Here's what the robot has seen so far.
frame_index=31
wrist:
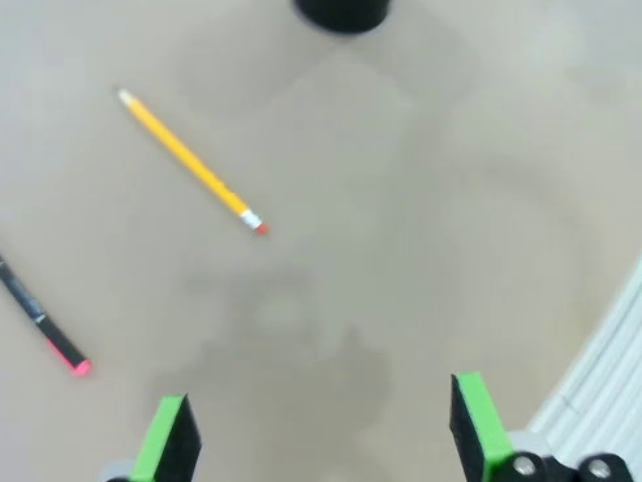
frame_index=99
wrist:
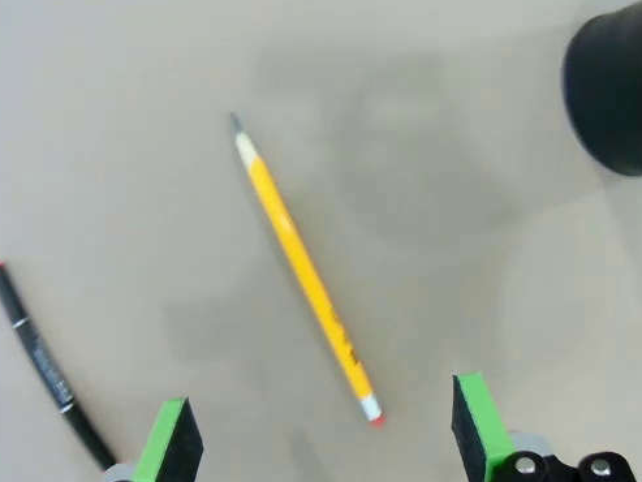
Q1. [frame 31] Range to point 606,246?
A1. about 355 mm

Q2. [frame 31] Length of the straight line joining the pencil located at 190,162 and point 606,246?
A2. about 341 mm

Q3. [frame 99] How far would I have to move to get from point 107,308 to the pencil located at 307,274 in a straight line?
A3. about 104 mm

